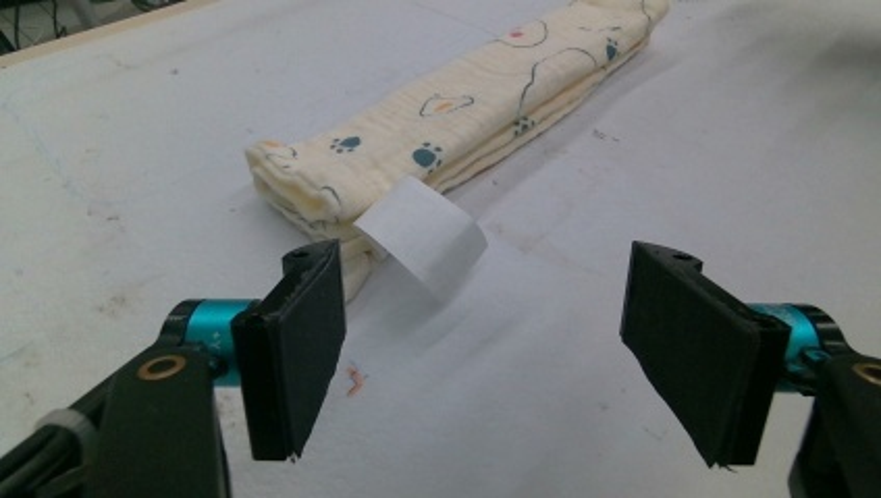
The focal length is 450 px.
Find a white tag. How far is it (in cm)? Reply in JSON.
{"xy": [422, 233], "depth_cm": 16.3}
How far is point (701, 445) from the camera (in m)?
0.075
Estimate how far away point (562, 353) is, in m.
0.168
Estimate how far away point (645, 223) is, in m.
0.212
